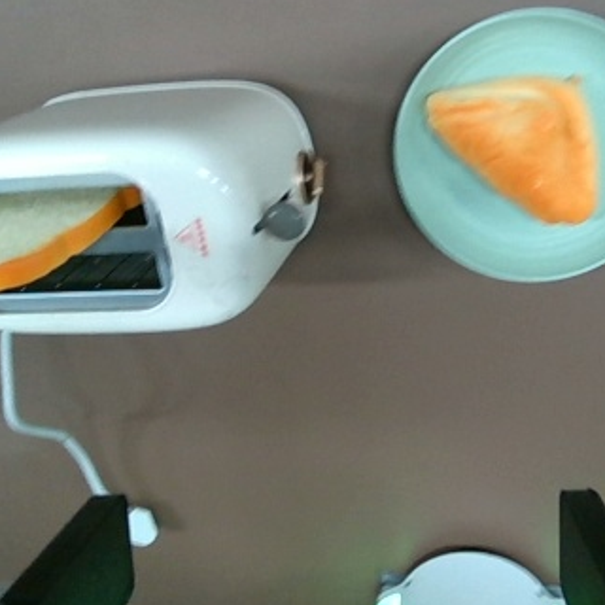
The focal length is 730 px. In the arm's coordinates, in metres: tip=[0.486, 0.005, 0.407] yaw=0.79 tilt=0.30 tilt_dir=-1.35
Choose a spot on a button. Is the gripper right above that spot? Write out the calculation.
Button: pixel (282, 218)
Spot straight below the gripper: (471, 113)
Offset right in the picture ≈ -0.103 m
Offset up in the picture ≈ -0.041 m
Picture right, in the arm's axes = (cos(yaw), sin(yaw)) = (cos(0.79), sin(0.79)) = (0.704, 0.710)
Picture up, in the arm's axes = (-sin(yaw), cos(yaw)) = (-0.710, 0.704)
Move = offset right × picture right + offset up × picture up = -0.103 × (0.704, 0.710) + (-0.041) × (-0.710, 0.704) = (-0.043, -0.102) m
Goal = tip + move = (0.486, 0.005) + (-0.043, -0.102) = (0.443, -0.097) m
Distance to move = √((-0.043)² + (-0.102)²) = 0.111 m
Lined up (within 0.02 m)? 0.111 ≥ 0.02, so no
